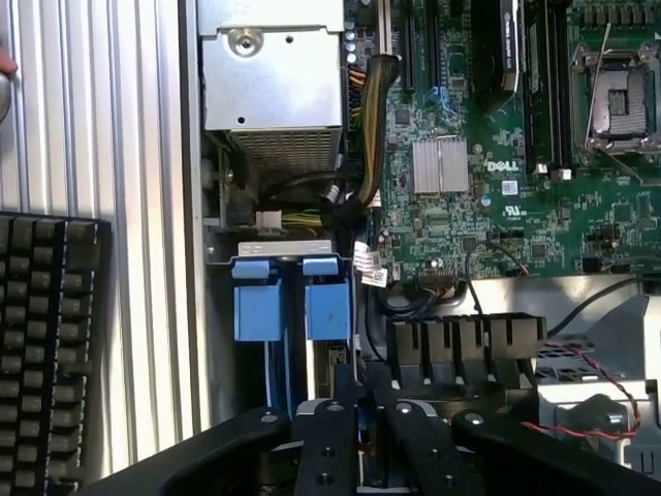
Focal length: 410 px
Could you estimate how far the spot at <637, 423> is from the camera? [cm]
Maybe 20.0cm.

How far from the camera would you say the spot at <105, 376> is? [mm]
348mm, roughly.

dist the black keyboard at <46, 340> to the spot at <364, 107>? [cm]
~29.6cm

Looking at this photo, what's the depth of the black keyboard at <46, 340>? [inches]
The black keyboard at <46, 340> sits about 12.4in away.

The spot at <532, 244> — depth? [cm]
Estimated at 33.7cm.

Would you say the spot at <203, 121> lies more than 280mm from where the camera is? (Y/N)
N

